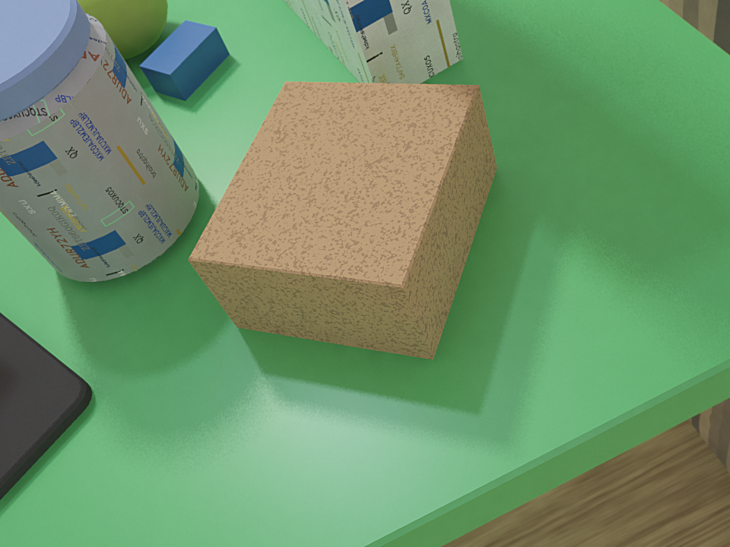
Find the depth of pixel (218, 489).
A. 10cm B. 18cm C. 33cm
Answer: C
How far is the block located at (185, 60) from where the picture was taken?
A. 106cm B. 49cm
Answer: B
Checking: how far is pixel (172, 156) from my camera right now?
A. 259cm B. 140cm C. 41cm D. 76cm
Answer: C
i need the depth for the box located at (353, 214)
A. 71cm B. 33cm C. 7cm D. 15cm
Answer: B
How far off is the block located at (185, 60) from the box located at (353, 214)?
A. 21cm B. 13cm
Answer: A
